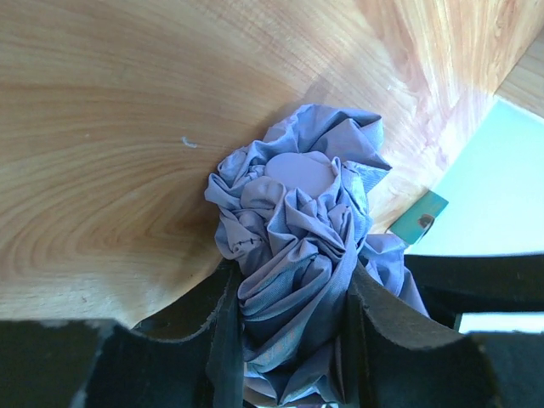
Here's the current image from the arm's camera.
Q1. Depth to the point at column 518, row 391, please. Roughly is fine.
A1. Looks like 0.03 metres.

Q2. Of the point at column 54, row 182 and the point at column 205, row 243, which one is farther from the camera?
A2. The point at column 205, row 243, it's more distant.

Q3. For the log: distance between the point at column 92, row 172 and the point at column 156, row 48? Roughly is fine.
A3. Roughly 0.03 metres in a straight line.

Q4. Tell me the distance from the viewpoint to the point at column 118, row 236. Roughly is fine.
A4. Looks like 0.10 metres.

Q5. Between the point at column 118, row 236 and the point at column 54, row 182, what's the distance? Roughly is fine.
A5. I get 0.03 metres.

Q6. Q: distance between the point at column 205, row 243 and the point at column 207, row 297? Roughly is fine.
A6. About 0.05 metres.

